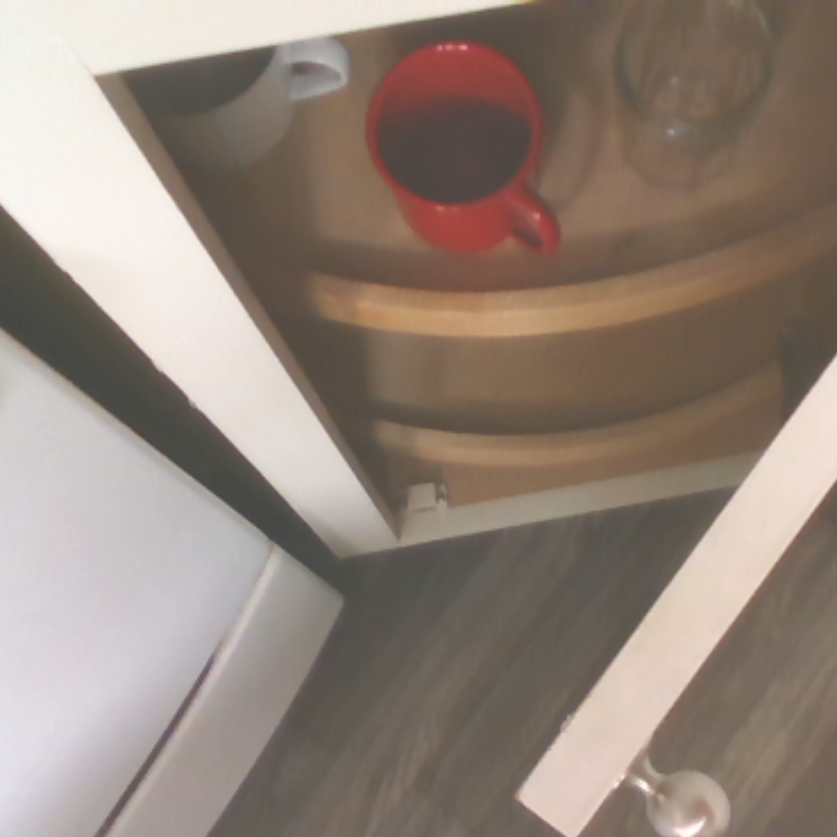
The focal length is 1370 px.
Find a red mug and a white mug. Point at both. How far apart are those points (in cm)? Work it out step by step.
Red mug: at (452, 130), depth: about 74.5 cm
White mug: at (221, 137), depth: about 75.3 cm
Offset in the image plane: about 12.6 cm
Depth offset = 75.3 - 74.5 = 0.8 cm
Straight-line distance = sqrt(offset in the image plane^2 + depth offset^2) = sqrt(12.6^2 + 0.8^2) = 12.6 cm
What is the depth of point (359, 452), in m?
1.07
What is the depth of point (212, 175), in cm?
76.6
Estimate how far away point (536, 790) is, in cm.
35.5
